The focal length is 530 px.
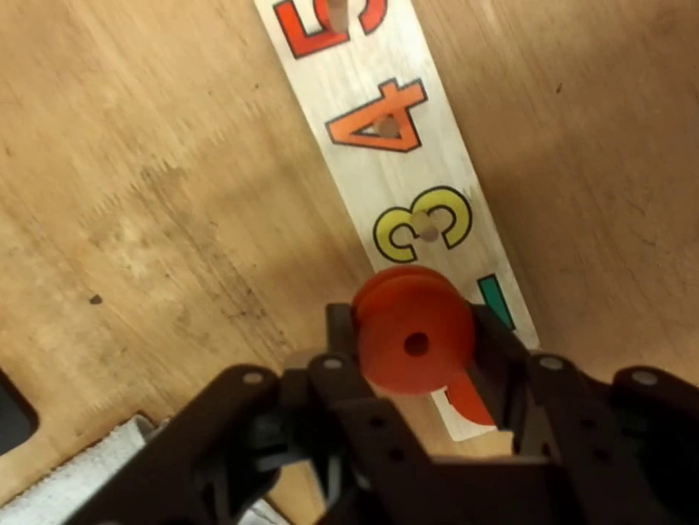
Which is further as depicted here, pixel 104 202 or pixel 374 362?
pixel 104 202

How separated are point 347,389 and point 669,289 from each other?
7.46 inches

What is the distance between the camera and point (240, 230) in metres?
0.240

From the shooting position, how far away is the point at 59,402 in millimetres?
271

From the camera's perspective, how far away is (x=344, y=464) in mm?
95

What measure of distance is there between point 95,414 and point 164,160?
0.141m

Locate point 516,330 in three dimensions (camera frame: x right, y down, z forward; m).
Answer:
(0.076, 0.031, 0.249)

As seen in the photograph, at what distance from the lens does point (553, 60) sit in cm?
21.6

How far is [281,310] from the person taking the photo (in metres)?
0.252

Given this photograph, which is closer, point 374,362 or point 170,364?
point 374,362

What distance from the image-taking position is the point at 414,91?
0.219m

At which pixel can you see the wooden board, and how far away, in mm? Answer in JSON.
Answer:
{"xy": [410, 168], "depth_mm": 229}

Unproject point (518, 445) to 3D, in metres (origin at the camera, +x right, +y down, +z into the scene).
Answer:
(0.040, 0.044, 0.131)

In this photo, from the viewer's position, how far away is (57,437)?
0.278 meters

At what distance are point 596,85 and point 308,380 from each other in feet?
0.570

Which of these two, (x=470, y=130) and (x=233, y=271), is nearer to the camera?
(x=470, y=130)

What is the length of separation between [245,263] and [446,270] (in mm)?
92

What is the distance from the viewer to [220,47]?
0.217 meters
